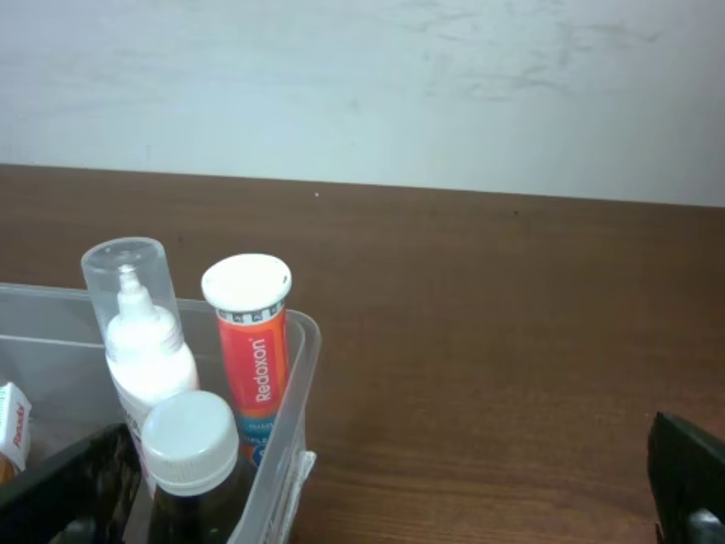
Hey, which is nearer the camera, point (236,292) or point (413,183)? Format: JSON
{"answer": "point (236,292)"}

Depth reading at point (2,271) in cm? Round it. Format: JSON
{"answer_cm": 45}

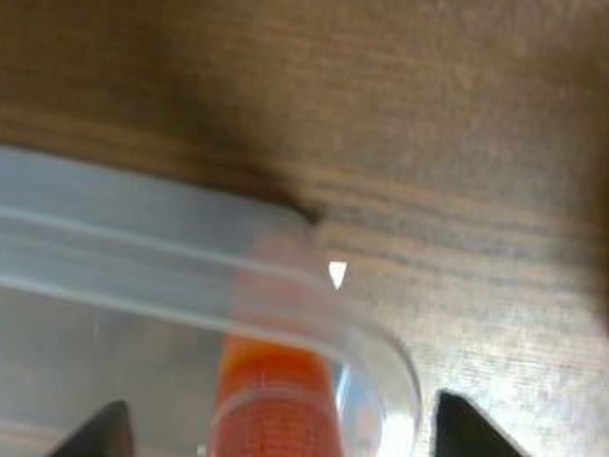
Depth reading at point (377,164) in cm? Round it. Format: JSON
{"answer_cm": 19}

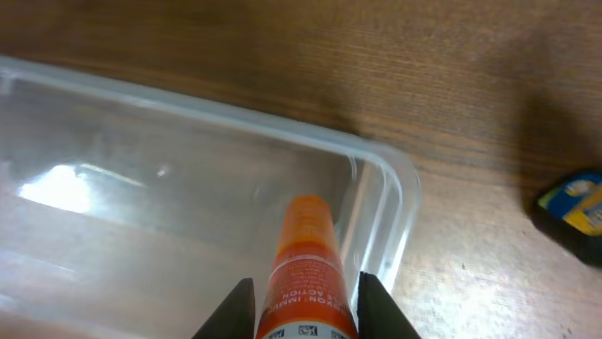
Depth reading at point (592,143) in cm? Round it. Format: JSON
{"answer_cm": 22}

